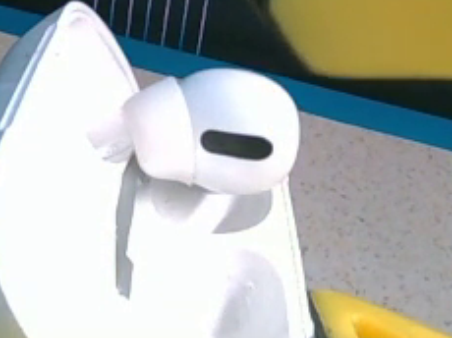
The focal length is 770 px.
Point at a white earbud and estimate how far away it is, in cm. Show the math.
Pixel: (219, 130)
Edge pixels: (91, 131), (297, 131)
Size in pixels = 297 − 91 = 206 px
Physical size ≈ 2.4 cm
Distance = focal length × physical size ÷ size in pixels = 770 × 2.4 ÷ 206 = 9.0 cm
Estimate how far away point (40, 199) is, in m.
0.069
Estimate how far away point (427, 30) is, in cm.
9.9
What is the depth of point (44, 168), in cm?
7.3
